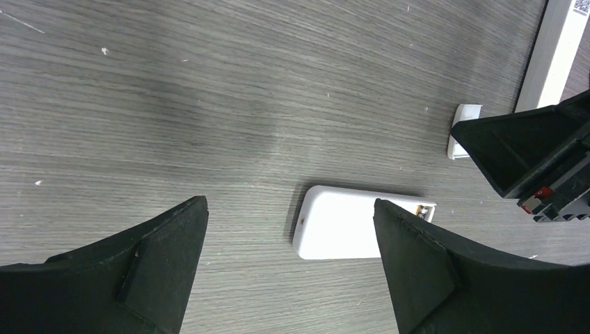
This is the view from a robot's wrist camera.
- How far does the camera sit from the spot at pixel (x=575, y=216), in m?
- About 0.187 m.
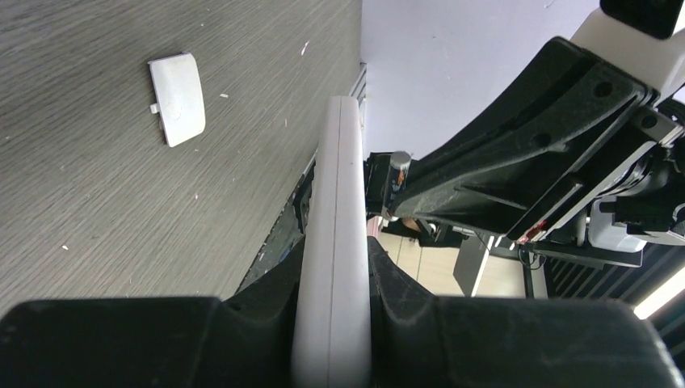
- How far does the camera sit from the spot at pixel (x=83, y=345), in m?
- About 0.031 m.
